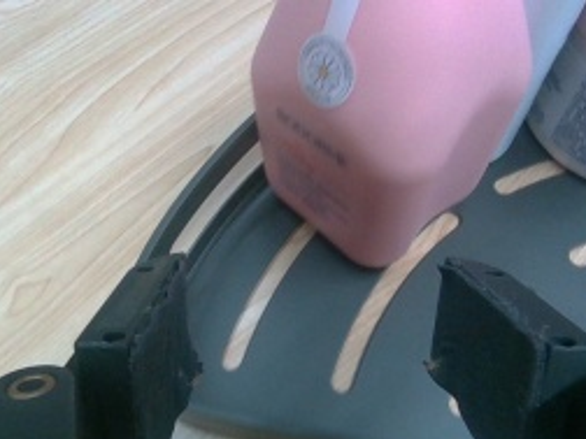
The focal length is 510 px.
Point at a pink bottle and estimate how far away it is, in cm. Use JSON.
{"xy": [391, 77], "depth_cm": 13.0}
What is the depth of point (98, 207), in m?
0.22
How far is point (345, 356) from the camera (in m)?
0.18
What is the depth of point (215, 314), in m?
0.19
